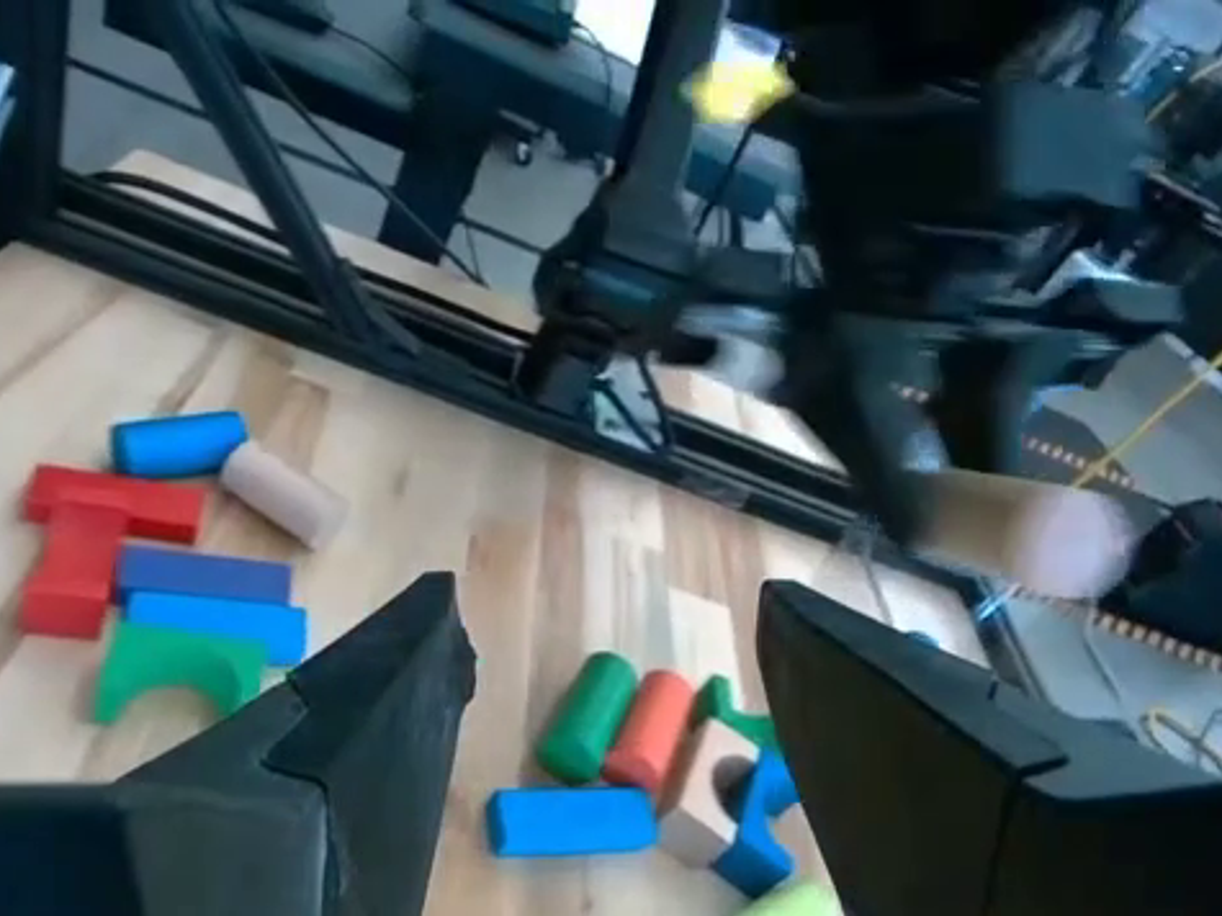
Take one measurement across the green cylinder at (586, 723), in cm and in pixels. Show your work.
Physical span ≈ 6.6 cm
Edge pixels: (560, 777), (620, 657)
Span in pixels = √((620 - 560)² + (777 - 657)²) = 134 px
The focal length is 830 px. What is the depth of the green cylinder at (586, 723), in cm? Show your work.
Depth = focal length · physical span / span in pixels = 830 · 6.6 / 134 = 40.9 cm
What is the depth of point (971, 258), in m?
0.27
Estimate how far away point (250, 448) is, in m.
0.43
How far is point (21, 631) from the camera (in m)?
0.34
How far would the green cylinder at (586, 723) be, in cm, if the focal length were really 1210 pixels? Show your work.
Depth = focal length · physical span / span in pixels = 1210 · 6.6 / 134 = 59.6 cm
